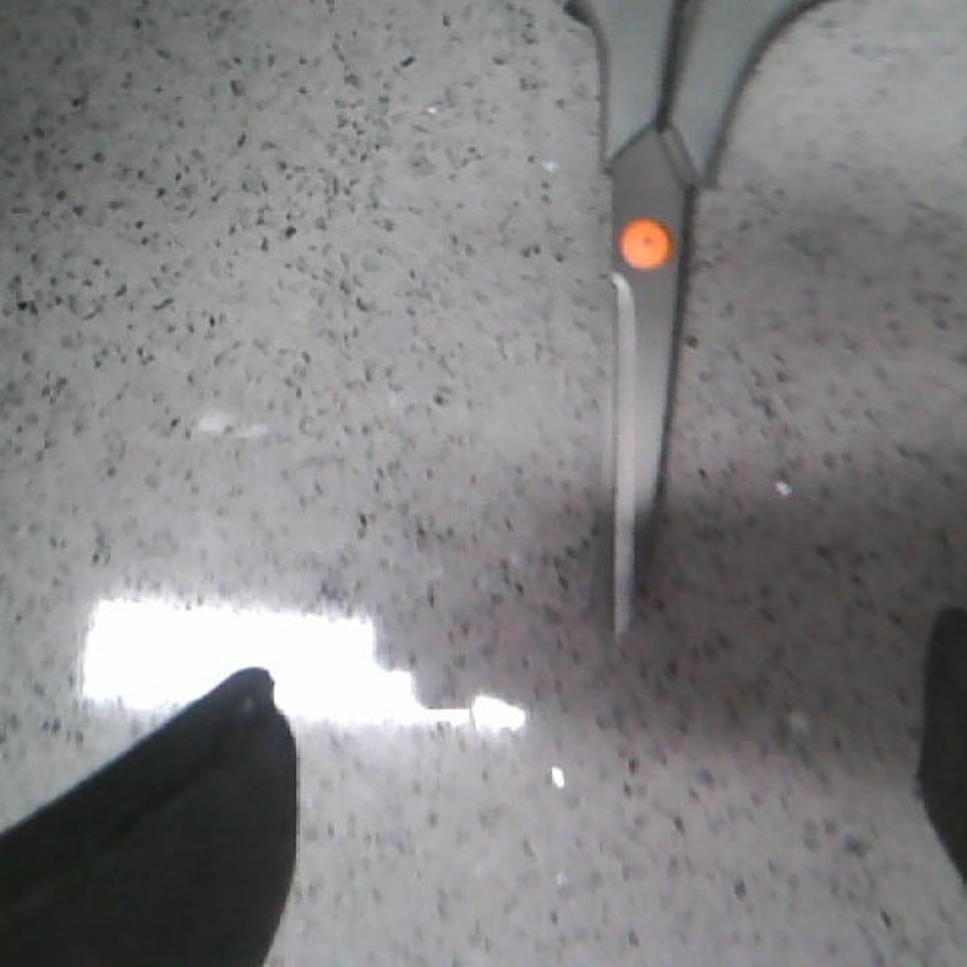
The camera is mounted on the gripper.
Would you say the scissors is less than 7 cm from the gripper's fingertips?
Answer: no
